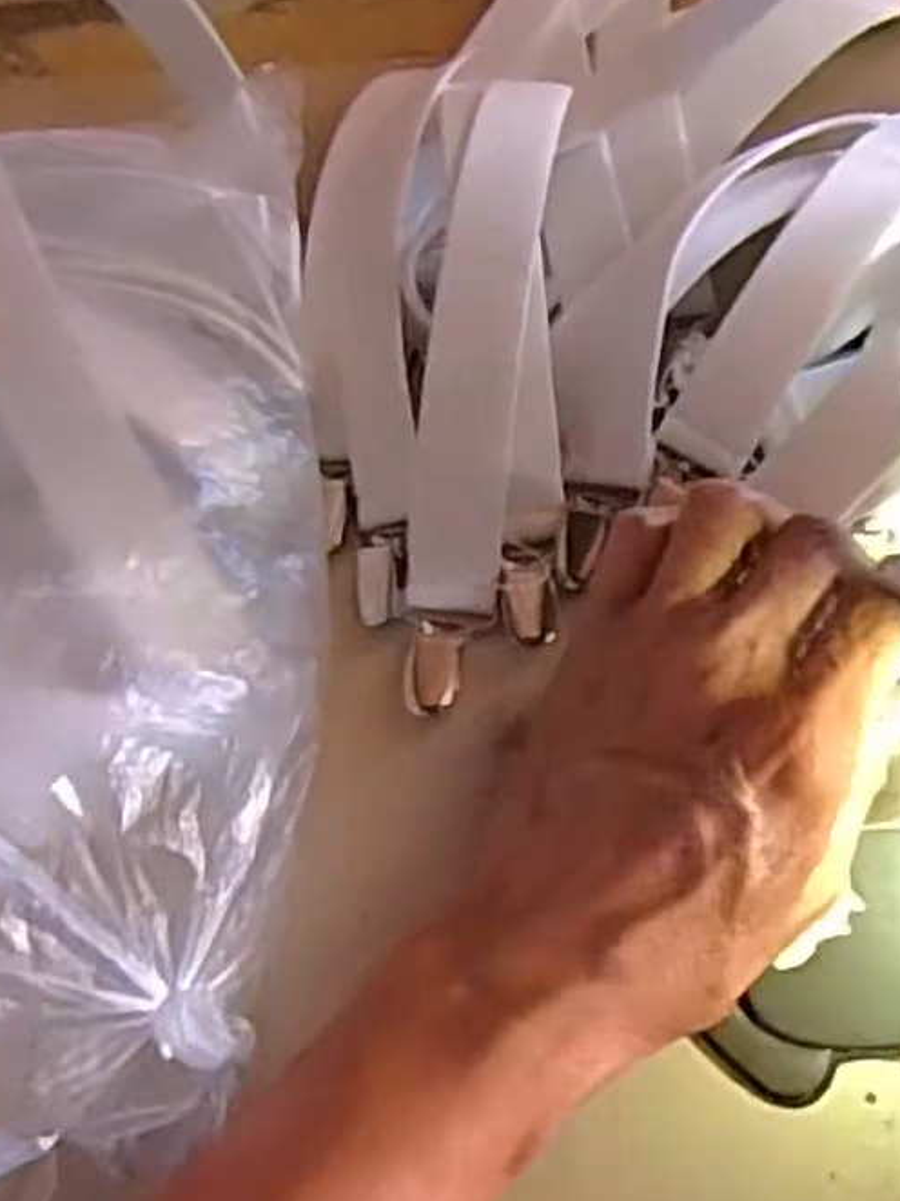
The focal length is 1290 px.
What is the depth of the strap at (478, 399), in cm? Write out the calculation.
Edges: (518, 80), (450, 706)
Physical span: about 17.4 cm
Span in pixels = sqrt((518 - 450)^2 + (706 - 80)^2) = 630 px
Distance from the camera = focal length * physical span / span in pixels = 1290 * 17.4 / 630 = 35.6 cm
